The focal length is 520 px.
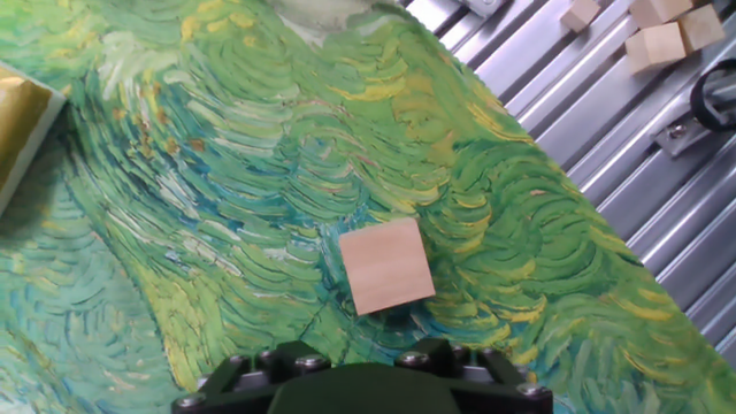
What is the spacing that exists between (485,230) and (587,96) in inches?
5.82

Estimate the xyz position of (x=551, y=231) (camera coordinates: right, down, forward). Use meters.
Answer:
(0.155, 0.025, 0.447)

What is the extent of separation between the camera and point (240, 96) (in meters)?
0.44

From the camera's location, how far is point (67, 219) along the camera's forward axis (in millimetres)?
432

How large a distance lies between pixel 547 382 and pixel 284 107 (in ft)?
1.06

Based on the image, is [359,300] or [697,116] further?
[697,116]

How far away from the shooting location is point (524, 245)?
0.45 metres

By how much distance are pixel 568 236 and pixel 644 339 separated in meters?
0.11

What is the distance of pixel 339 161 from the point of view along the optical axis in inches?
17.46

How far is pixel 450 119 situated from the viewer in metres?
0.45

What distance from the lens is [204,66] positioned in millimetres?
442

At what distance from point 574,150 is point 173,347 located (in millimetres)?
380

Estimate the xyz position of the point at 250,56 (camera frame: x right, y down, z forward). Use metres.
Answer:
(-0.103, -0.124, 0.443)

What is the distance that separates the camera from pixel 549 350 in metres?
0.44

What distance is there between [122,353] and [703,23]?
0.55 meters

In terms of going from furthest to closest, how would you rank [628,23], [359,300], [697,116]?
1. [628,23]
2. [697,116]
3. [359,300]

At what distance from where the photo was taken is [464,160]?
0.45 m

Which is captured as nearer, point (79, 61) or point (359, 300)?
point (359, 300)

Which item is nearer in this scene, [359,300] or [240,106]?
[359,300]

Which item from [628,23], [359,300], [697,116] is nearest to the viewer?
[359,300]

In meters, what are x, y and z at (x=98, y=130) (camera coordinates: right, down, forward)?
(-0.229, -0.060, 0.437)

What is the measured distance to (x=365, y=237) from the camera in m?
0.39

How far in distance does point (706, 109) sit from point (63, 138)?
524mm
